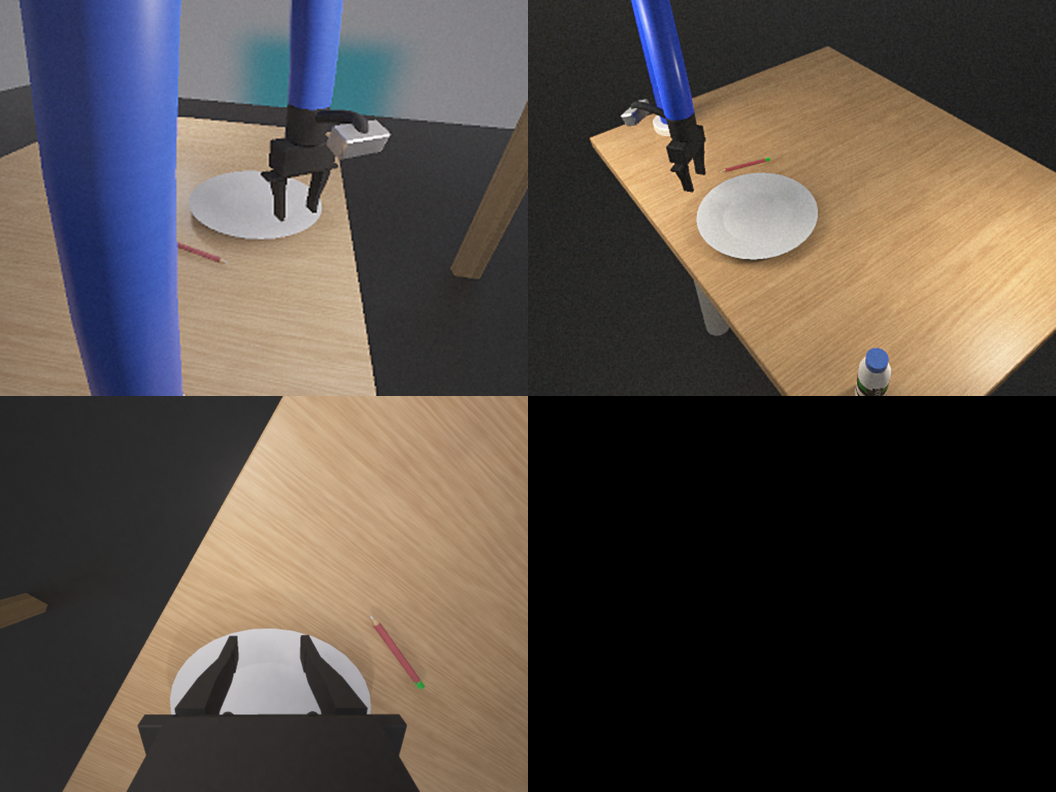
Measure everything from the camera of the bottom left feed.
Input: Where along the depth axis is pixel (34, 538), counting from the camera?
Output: 111.0cm
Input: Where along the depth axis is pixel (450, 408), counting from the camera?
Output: 15.0cm
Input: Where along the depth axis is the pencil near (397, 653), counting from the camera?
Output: 21.3cm
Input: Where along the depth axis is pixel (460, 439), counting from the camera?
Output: 15.6cm
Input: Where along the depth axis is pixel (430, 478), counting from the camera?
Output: 16.5cm
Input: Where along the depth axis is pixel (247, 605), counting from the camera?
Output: 20.9cm
